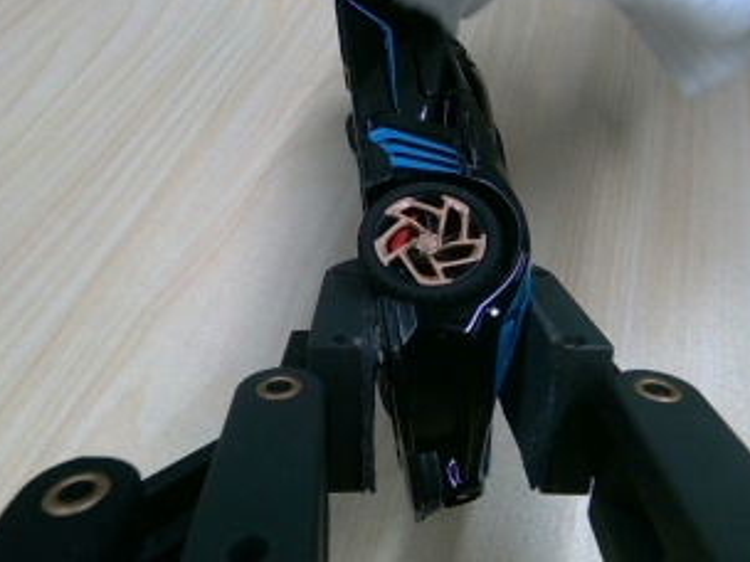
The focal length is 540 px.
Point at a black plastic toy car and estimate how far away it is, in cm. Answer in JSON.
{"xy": [442, 232], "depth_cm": 7.8}
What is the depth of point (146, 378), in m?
0.14
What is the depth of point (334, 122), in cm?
19.1
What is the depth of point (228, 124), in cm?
19.1
